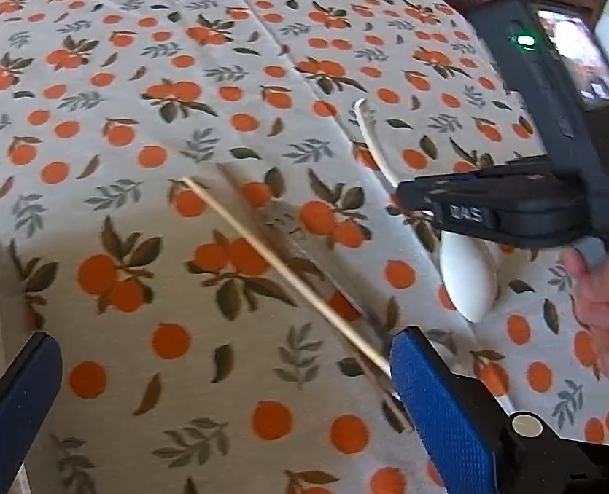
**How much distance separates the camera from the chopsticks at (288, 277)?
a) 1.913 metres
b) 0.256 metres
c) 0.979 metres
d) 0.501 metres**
b) 0.256 metres

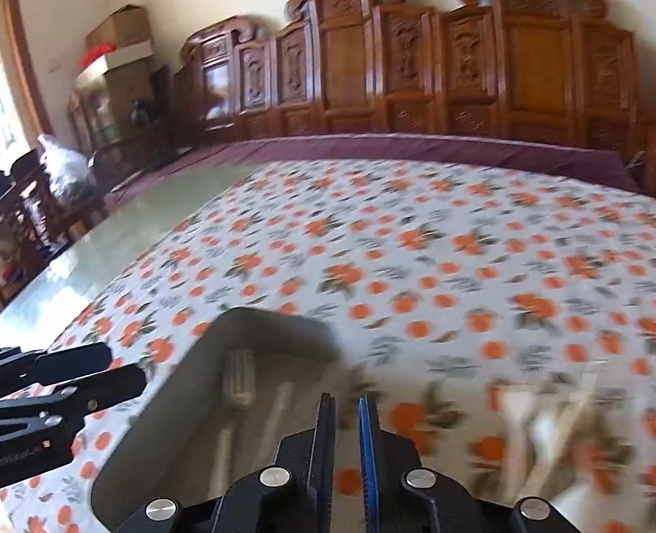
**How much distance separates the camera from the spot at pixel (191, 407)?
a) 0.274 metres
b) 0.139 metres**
a) 0.274 metres

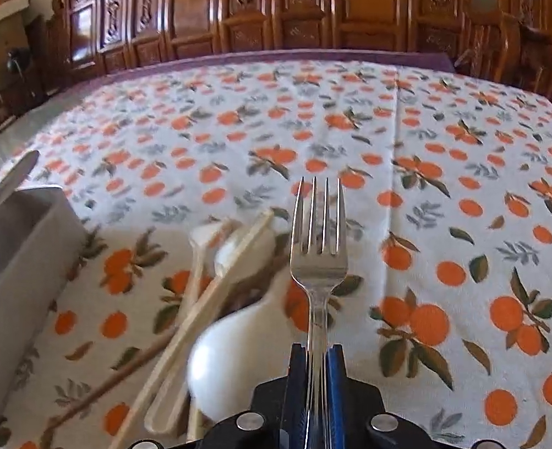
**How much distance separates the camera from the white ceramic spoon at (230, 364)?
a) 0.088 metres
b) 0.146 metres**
b) 0.146 metres

